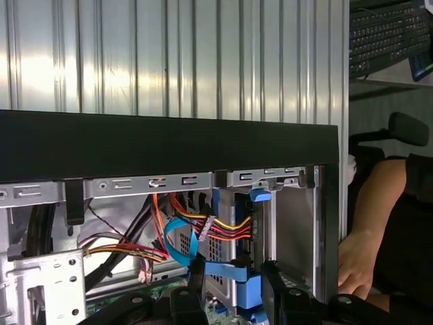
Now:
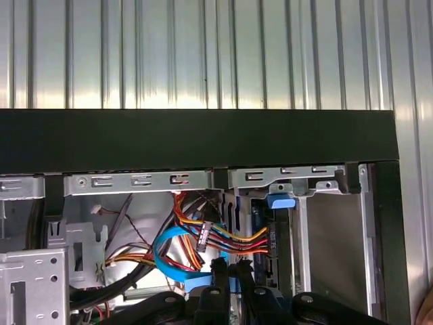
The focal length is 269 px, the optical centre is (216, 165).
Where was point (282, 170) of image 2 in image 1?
[265, 171]
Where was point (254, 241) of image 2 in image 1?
[240, 228]
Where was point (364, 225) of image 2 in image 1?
[314, 211]
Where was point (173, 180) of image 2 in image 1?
[184, 181]
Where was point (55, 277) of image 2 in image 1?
[74, 278]
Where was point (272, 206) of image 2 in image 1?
[255, 200]
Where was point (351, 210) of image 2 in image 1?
[302, 199]
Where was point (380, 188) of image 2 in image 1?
[327, 184]
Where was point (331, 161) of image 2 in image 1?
[297, 164]
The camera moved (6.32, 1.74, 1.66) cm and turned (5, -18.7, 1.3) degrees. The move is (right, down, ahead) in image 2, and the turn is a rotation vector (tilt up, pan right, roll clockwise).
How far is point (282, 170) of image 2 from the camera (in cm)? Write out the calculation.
Same point in image 1: (265, 171)
Lens distortion: small
With the camera's turn undone = (265, 171) rotated by (-5, 18.7, -1.3) degrees = (366, 195)
Parallax in x = 366 − 282 = 84 px
Pixels from centre = 366 − 216 = 150 px
Depth = (focal length × move right − pixels from centre × move ahead) / parallax = (269 × 6.32 − 150 × 1.66) / 84 = (1700.08 − 249) / 84 = 1451.08 / 84 = 17.3 cm
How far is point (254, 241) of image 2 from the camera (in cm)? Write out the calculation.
Same point in image 1: (240, 228)
Lens distortion: small
With the camera's turn undone = (240, 228) rotated by (-5, 18.7, -1.3) degrees = (339, 259)
Parallax in x = 339 − 254 = 85 px
Pixels from centre = 339 − 216 = 123 px
Depth = (focal length × move right − pixels from centre × move ahead) / parallax = (269 × 6.32 − 123 × 1.66) / 85 = (1700.08 − 204.18) / 85 = 1495.9 / 85 = 17.6 cm
